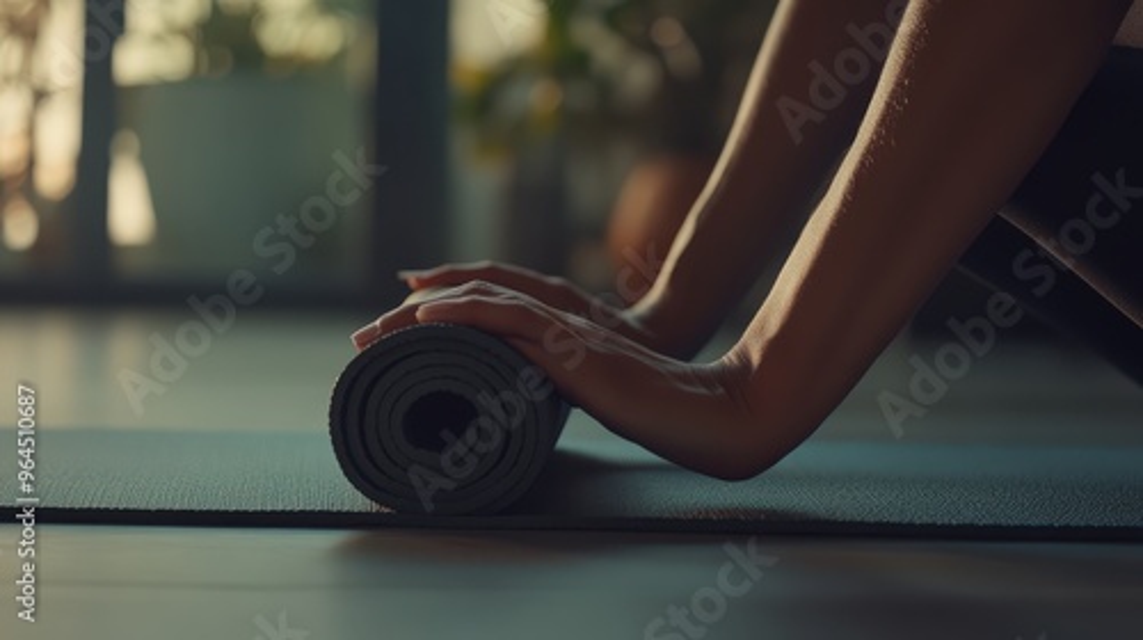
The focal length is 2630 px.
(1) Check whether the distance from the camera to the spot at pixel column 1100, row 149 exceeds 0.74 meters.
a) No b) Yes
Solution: b
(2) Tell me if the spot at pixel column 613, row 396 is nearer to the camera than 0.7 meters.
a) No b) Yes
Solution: a
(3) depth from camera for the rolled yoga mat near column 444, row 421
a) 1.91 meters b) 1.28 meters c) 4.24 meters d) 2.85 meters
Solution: b
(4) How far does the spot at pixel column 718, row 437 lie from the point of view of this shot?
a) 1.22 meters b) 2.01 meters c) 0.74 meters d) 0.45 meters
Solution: a
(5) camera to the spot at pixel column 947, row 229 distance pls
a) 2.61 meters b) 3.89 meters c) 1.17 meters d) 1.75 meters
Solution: c
